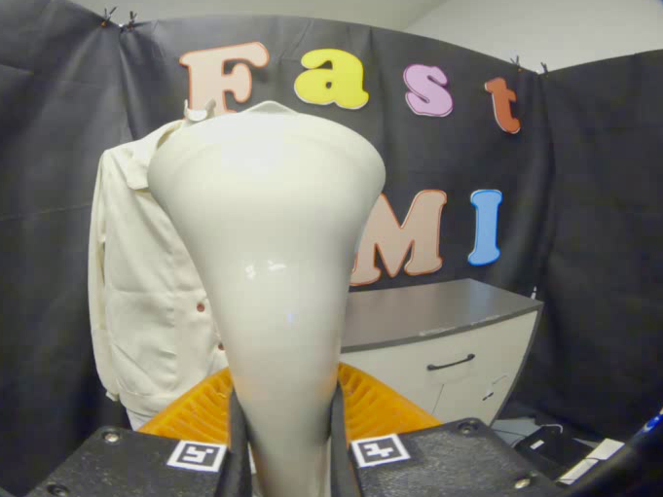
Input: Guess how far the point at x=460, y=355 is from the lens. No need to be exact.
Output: 0.58 m
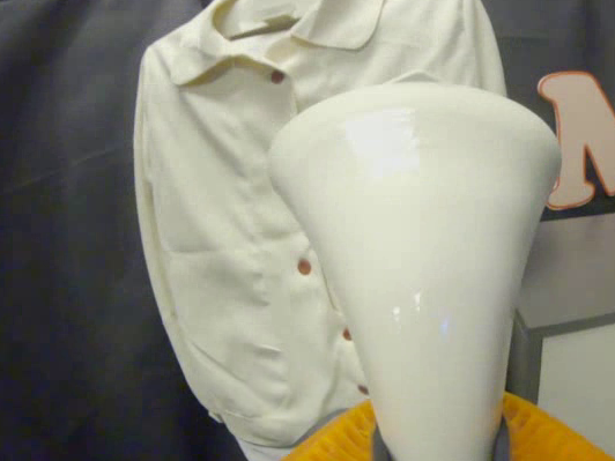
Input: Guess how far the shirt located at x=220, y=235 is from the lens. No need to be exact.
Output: 0.39 m
